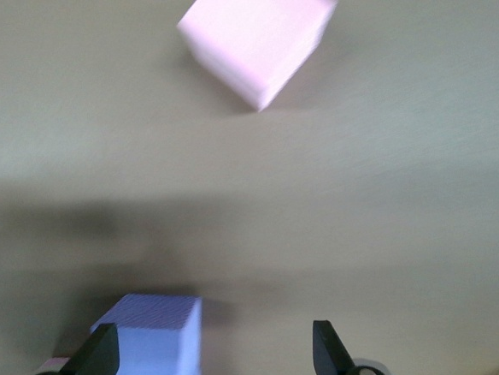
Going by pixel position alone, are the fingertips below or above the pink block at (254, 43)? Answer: below
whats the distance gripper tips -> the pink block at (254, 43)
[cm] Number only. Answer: 15.5
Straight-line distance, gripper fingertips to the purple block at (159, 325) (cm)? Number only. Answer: 5.9
